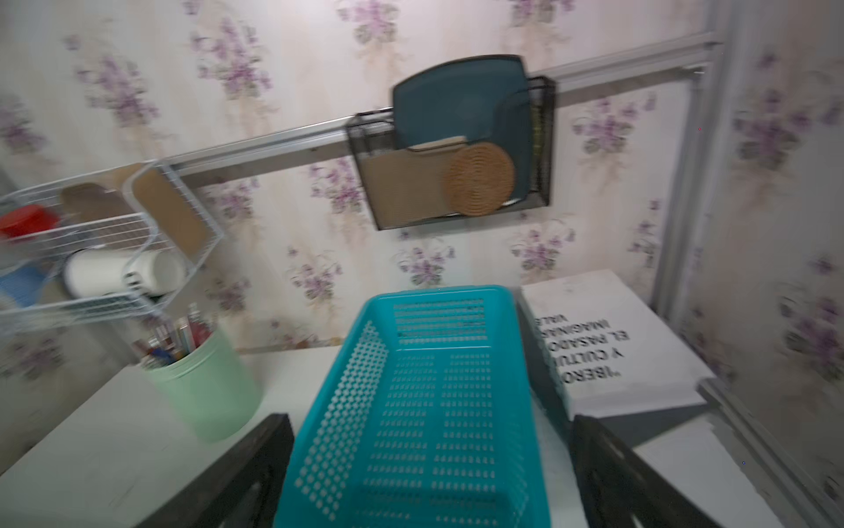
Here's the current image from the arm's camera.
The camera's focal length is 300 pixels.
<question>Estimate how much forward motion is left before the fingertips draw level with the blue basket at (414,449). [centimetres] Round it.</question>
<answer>19</answer>
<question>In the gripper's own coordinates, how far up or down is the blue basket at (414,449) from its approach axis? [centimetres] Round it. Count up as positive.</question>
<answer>-31</answer>
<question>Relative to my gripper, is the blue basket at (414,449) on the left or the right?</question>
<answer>left</answer>
